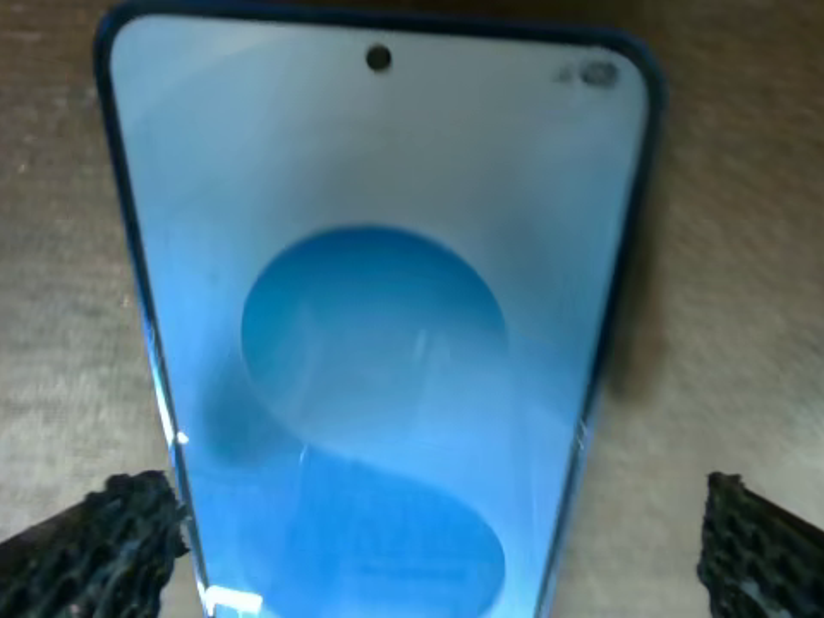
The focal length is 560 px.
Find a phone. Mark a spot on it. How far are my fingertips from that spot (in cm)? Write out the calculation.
Where the fingertips would meet: pixel (445, 507), depth ≈ 9.5 cm
Phone: pixel (383, 163), depth ≈ 8.3 cm
Ahead = object depth - fingertip depth = 8.3 - 9.5 = -1.2 cm
Right of the fingertips ≈ -0.9 cm
Down from the fingertips ≈ -5.5 cm
Straight-line distance = sqrt(ahead^2 + right^2 + down^2) = sqrt((-1.2)^2 + (-0.9)^2 + (-5.5)^2) = 5.7 cm
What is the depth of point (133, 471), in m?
0.116
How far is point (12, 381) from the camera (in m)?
0.106
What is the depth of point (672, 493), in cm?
11.8
